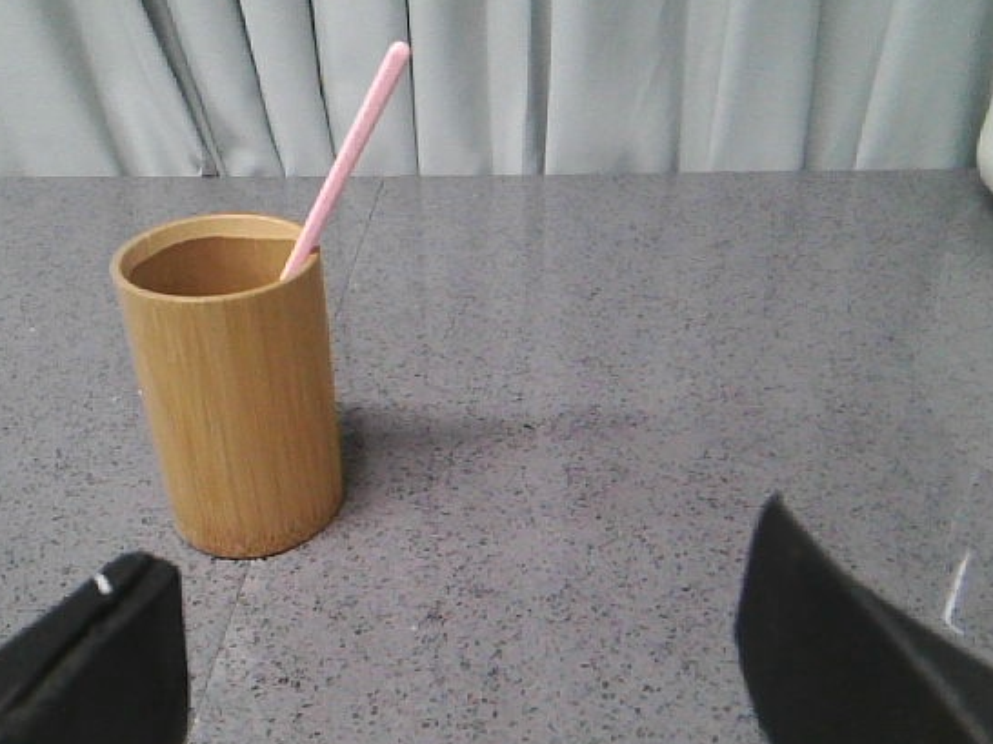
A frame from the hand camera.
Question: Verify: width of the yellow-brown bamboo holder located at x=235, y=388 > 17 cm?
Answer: nope

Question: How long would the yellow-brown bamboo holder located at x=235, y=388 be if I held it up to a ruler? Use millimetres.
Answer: 150 mm

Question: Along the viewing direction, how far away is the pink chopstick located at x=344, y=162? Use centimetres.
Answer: 33.9 cm

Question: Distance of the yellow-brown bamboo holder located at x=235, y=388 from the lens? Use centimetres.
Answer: 34.9 cm

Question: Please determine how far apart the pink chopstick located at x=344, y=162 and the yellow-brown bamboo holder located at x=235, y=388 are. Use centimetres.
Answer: 9.7 cm

